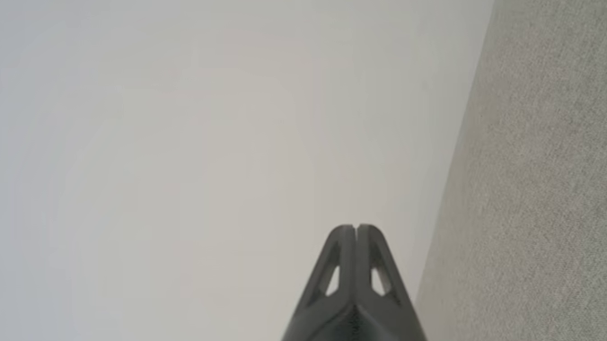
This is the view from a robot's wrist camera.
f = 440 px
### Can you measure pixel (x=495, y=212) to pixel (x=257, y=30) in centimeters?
37.0

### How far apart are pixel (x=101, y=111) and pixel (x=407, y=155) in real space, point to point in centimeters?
39.9

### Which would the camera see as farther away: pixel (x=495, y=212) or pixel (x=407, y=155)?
pixel (x=407, y=155)

